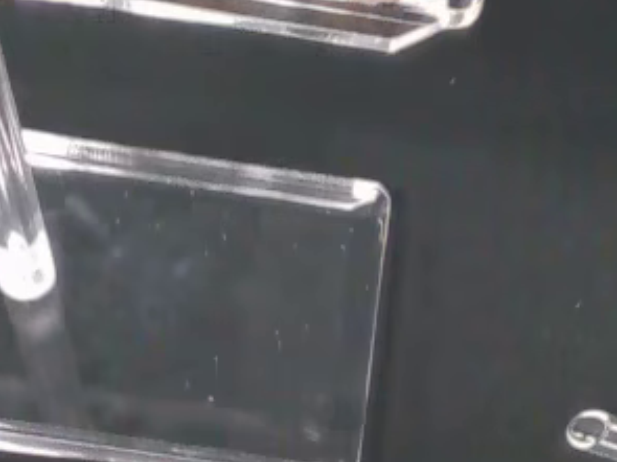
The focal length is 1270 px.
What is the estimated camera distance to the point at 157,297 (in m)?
0.37

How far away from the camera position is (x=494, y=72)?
0.41 meters

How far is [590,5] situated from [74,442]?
0.22m

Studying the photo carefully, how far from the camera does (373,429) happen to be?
351 millimetres

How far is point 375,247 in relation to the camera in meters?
0.38

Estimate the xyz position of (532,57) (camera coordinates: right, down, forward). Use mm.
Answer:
(73, -57, 419)

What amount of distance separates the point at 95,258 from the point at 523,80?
149mm

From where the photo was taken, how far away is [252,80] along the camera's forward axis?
1.336 ft

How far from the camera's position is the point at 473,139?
40.1cm

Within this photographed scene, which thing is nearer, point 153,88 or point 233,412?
point 233,412

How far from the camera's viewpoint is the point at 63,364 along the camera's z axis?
13.95 inches

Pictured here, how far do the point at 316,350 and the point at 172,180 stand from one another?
70mm

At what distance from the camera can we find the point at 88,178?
38.4 cm

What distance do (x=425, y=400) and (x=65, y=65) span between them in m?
0.15

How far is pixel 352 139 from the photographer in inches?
15.68

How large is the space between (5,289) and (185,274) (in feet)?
0.17

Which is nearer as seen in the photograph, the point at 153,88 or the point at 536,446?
the point at 536,446

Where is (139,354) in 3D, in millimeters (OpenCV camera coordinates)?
(-47, 35, 357)

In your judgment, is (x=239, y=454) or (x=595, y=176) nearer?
(x=239, y=454)

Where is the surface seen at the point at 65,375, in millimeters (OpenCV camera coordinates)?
(-67, 40, 353)

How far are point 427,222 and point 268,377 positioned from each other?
0.07 metres
